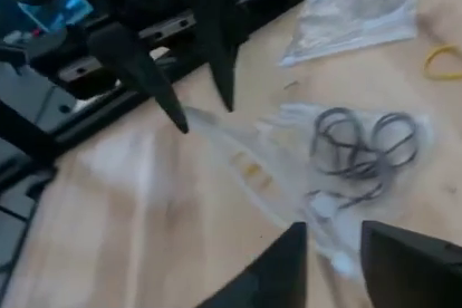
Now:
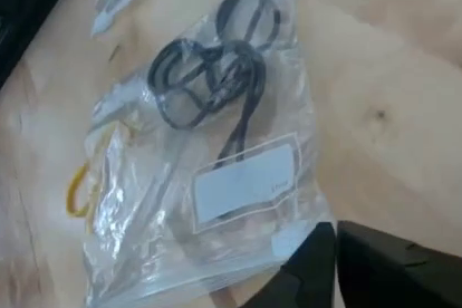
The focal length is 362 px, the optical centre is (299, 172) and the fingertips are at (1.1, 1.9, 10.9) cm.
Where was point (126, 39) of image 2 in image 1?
[302, 80]
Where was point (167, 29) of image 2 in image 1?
[332, 91]
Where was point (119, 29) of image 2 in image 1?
[299, 71]
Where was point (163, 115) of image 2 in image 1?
[314, 142]
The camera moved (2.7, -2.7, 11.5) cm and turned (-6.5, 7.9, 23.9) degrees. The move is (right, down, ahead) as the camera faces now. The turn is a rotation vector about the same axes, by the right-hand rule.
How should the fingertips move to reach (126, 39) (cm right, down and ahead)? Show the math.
Match in image 1: (302, 80)
Lens distortion: small
With the camera's turn undone = (302, 80) rotated by (6.5, -7.9, -23.9) degrees = (204, 52)
Disparity in x = 204 - 126 = 78 px
Pixels from centre = 204 - 299 = -95 px
Depth = (focal length · move right - pixels from centre · move ahead) / disparity = (362 · 2.7 - (-95) · 11.5) / 78 = (977.4 - (-1092.5)) / 78 = 2069.9 / 78 = 26.5 cm
Right of the camera = (x - centre x) · depth / focal length = (126 - 299) · 26.5 / 362 = -12.7 cm
Down from the camera = (y - centre y) · depth / focal length = (39 - 172) · 26.5 / 362 = -9.7 cm
From the fingertips = (right, down, depth) - fingertips = (-12.7, -9.7, 26.5) - (1.1, 1.9, 10.9) = (-13.8, -11.6, 15.6) cm
Would the fingertips close on that exact spot? no
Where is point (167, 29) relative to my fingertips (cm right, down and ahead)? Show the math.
Match in image 1: (332, 91)
Lens distortion: small
With the camera's turn undone = (332, 91) rotated by (6.5, -7.9, -23.9) degrees = (238, 51)
Disparity in x = 238 - 167 = 71 px
Pixels from centre = 238 - 299 = -61 px
Depth = (focal length · move right - pixels from centre · move ahead) / disparity = (362 · 2.7 - (-61) · 11.5) / 71 = (977.4 - (-701.5)) / 71 = 1678.9 / 71 = 23.6 cm
Right of the camera = (x - centre x) · depth / focal length = (167 - 299) · 23.6 / 362 = -8.6 cm
Down from the camera = (y - centre y) · depth / focal length = (29 - 172) · 23.6 / 362 = -9.3 cm
From the fingertips = (right, down, depth) - fingertips = (-8.6, -9.3, 23.6) - (1.1, 1.9, 10.9) = (-9.7, -11.2, 12.7) cm
Would the fingertips close on that exact spot? no
